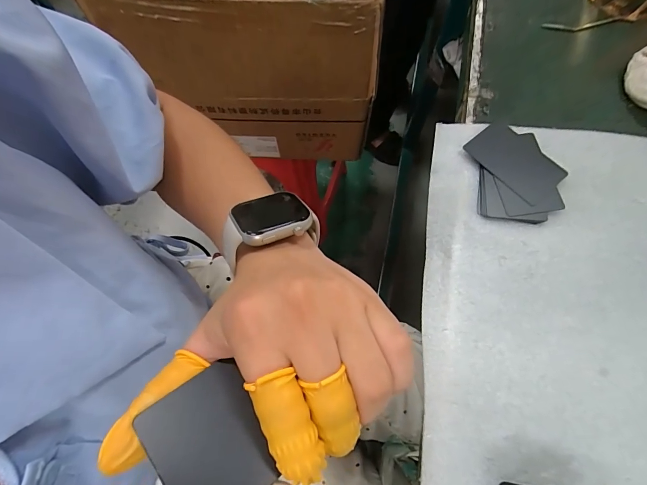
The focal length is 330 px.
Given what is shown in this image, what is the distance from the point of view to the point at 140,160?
0.216m

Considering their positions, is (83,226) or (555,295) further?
(555,295)

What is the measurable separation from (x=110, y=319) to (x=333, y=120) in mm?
514

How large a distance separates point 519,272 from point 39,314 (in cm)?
32.3

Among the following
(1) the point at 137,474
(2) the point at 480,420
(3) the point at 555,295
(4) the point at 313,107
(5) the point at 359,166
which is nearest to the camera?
(1) the point at 137,474

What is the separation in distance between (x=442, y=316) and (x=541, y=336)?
77 mm

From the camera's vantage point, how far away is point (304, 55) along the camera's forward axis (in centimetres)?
48.4

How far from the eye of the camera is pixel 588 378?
251mm

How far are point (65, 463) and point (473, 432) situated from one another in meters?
0.252

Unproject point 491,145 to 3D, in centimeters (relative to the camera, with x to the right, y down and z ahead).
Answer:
(16.5, -9.5, 32.1)

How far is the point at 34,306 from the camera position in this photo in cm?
15.1

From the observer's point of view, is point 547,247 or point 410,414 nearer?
point 547,247

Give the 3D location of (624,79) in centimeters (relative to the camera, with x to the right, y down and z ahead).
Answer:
(31.6, -17.1, 34.4)

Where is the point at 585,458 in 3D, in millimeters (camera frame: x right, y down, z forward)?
(187, 154, 233)

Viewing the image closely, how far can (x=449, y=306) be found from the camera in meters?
0.276

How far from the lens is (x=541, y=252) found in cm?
28.3

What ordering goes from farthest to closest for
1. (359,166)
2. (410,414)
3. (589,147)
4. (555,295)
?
1. (359,166)
2. (410,414)
3. (589,147)
4. (555,295)

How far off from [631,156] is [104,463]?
0.455 meters

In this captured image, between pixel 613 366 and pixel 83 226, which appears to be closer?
pixel 83 226

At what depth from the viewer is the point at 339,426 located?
0.412ft

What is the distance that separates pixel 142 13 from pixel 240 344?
0.493 m

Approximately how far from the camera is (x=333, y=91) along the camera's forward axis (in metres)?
0.538

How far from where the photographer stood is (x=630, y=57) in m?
0.345
